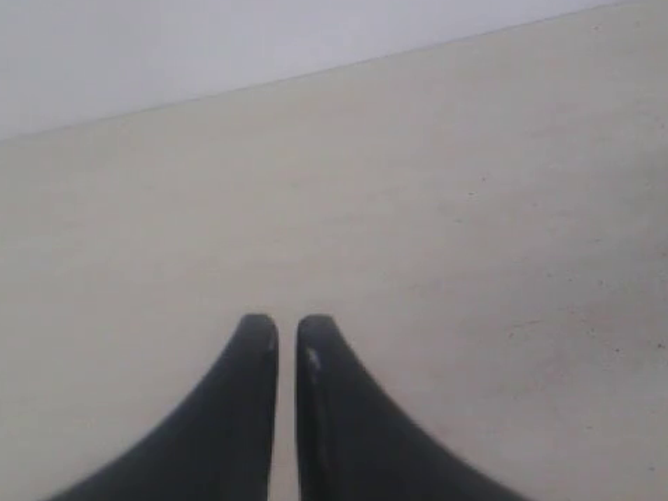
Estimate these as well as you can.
Query: In terms of depth, which comes first from the camera: the point at x=503, y=413 or the point at x=100, y=358?
Result: point at x=503, y=413
Query: How much distance lies between the point at x=100, y=358 and the point at x=621, y=284, point to point, in centimeters? A rough figure will do.
Result: 29
Query: Can you tell how far the point at x=629, y=325 is from the camera, in centimeters? A rough figure will do.
Result: 33
Query: What's the distance to the point at x=621, y=284 from the camera position, in centimeters? A rough figure will do.
Result: 35
Query: Let me know the depth of the point at x=165, y=25. In centimeters, please. A rough figure will do.
Result: 63
Query: Check if the point at x=572, y=193 is closer to camera than the point at x=577, y=426. Write 1 for yes and 0 for no.
Result: 0
